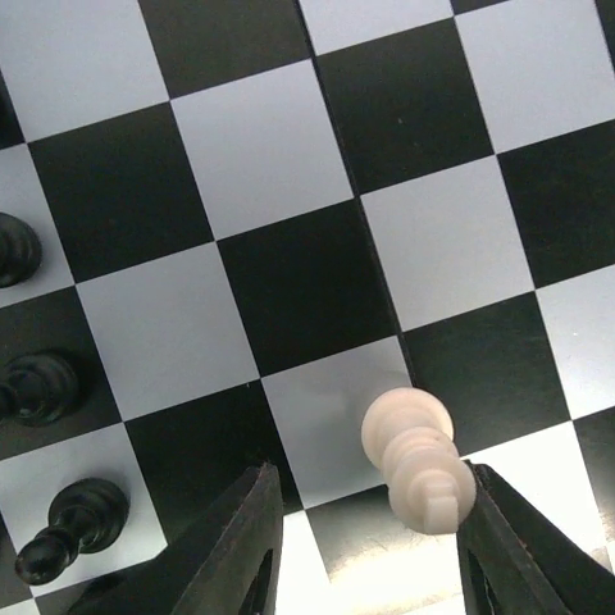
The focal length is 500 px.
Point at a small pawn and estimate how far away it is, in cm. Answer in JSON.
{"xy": [89, 511], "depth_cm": 10.4}
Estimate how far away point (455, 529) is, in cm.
7.2
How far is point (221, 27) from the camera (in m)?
0.107
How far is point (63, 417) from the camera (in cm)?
10.8
